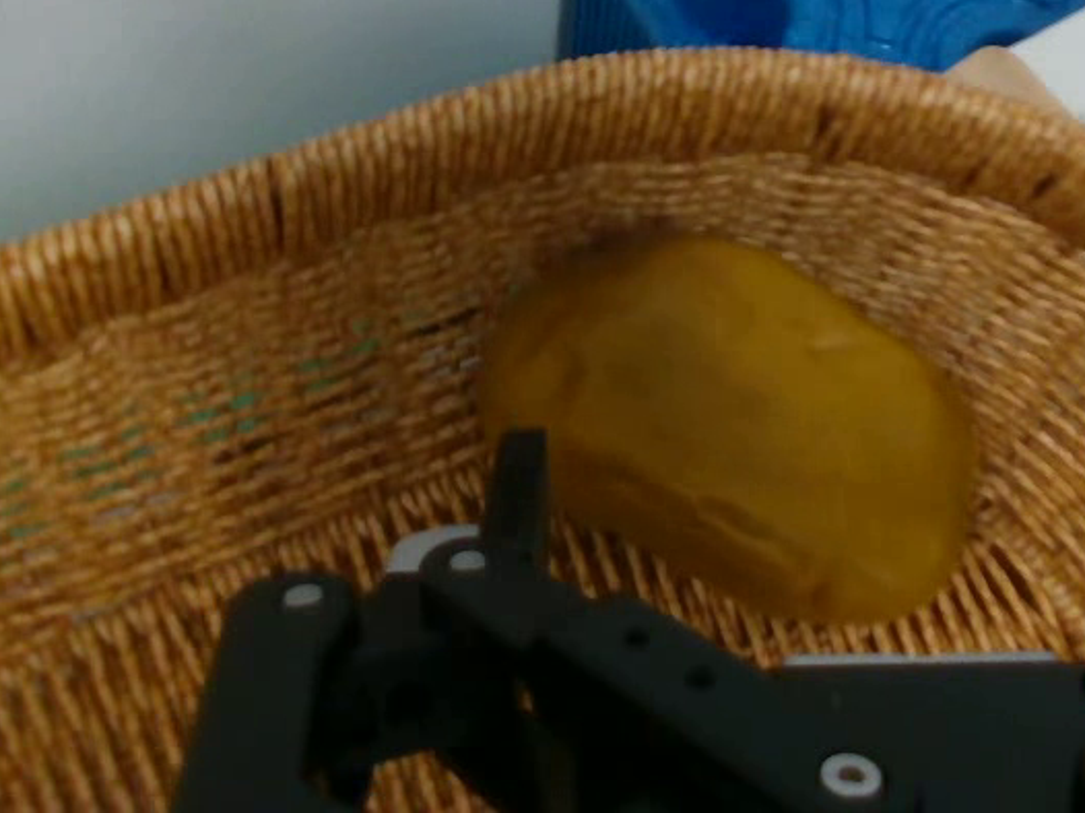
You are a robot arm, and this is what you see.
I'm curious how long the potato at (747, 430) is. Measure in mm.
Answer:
The longest side of the potato at (747, 430) is approximately 92 mm.
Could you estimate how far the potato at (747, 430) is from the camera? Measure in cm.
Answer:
The distance between the lens and the potato at (747, 430) is 21.3 cm.
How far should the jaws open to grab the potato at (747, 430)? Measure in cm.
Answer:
From the image, the width of the potato at (747, 430) is estimated at 5.7 cm.
